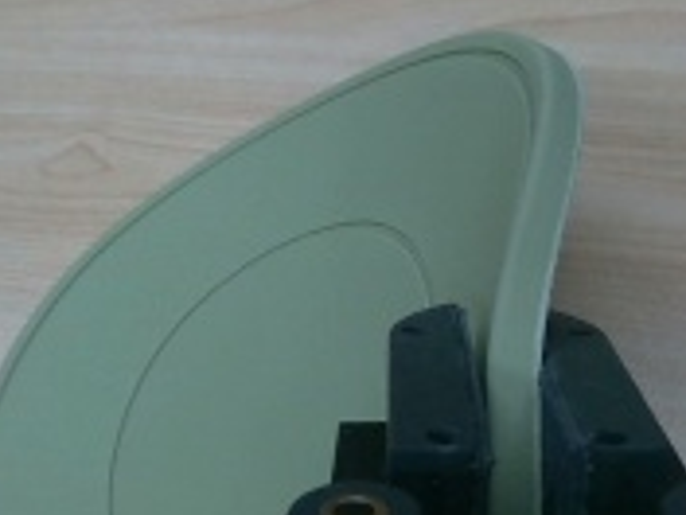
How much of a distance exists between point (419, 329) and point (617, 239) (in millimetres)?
84

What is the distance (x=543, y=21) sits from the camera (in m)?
0.21

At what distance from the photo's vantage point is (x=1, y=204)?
229mm

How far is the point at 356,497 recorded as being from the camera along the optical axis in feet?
0.24

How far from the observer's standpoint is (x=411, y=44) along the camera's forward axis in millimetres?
218

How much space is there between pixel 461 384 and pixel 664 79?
0.433 ft

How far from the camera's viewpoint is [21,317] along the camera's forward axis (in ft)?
0.68

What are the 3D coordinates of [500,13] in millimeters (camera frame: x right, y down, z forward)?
(40, -61, 215)

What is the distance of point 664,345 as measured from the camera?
159 millimetres

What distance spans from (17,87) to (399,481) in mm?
210

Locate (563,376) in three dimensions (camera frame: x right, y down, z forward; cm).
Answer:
(2.4, 1.3, 8.8)

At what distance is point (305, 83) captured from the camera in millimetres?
221

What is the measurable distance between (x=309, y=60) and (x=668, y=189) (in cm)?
9.8

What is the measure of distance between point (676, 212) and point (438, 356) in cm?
10.2

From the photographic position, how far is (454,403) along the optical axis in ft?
0.27

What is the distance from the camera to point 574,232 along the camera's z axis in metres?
0.18

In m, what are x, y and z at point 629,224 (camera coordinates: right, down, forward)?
(0.061, -0.007, 0.175)

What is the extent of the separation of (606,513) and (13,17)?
0.25 meters

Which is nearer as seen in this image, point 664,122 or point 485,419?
point 485,419
